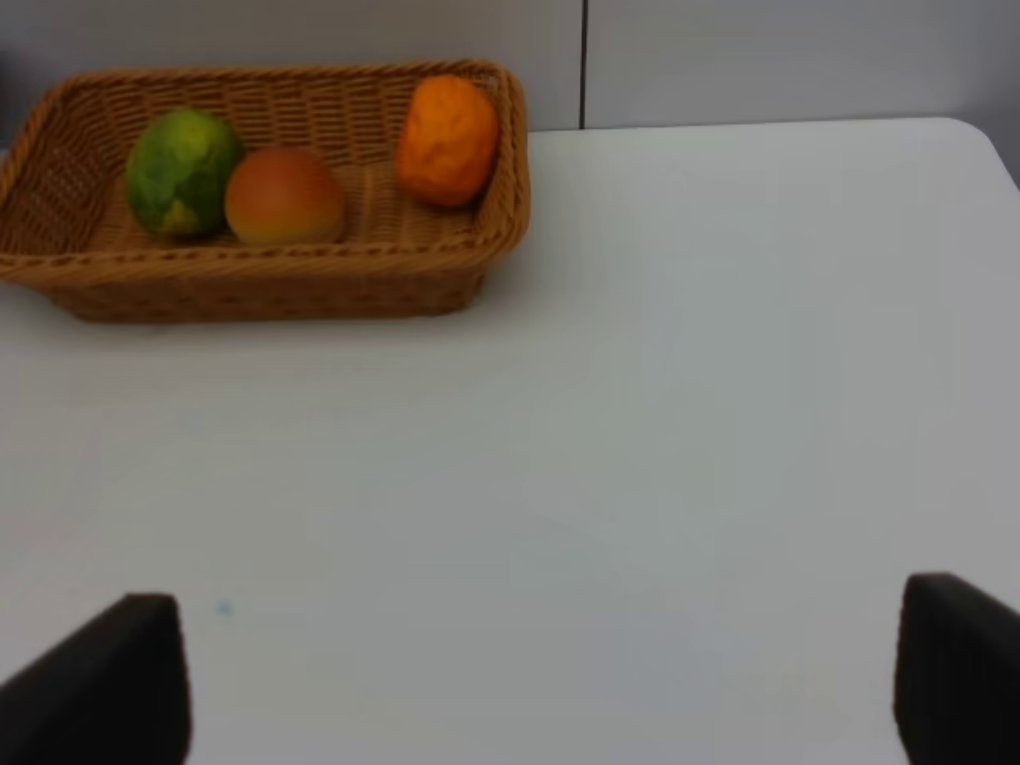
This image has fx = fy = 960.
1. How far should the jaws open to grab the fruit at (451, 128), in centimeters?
About 5.4 centimeters across.
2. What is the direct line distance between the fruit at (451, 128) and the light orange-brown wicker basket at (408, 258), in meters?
0.106 meters
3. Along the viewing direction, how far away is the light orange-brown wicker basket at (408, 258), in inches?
Maybe 19.0 inches.
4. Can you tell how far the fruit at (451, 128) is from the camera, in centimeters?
Maybe 54.5 centimeters.
